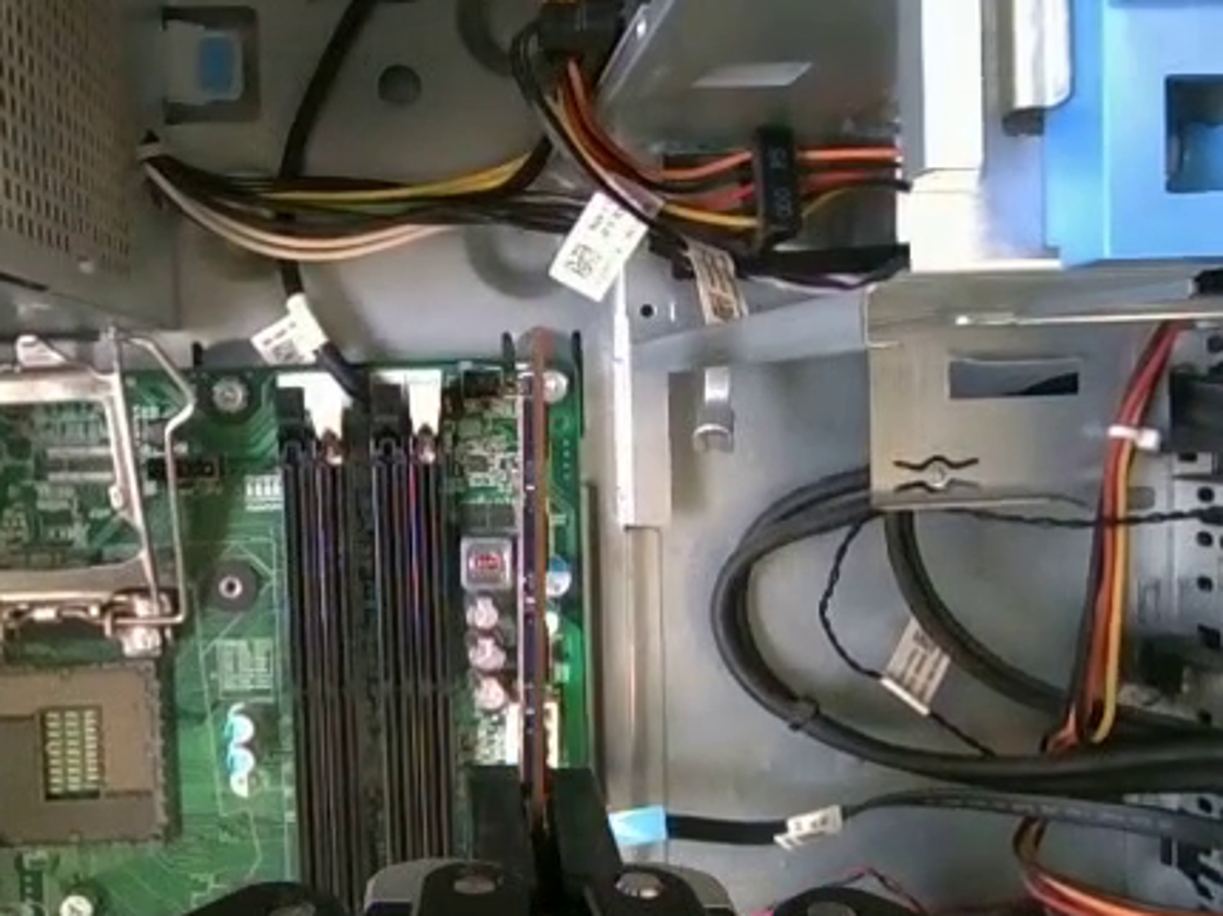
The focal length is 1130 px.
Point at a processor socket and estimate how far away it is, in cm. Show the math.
Pixel: (75, 741)
Edges: (71, 669), (78, 840)
Size in the image = sqrt((78 - 71)^2 + (840 - 669)^2) = 171 px
True size: about 3.9 cm
Depth = focal length * true size / size in the image = 1130 * 3.9 / 171 = 25.8 cm
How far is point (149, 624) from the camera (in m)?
0.250
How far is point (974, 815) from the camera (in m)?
0.274
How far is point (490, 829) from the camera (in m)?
0.141
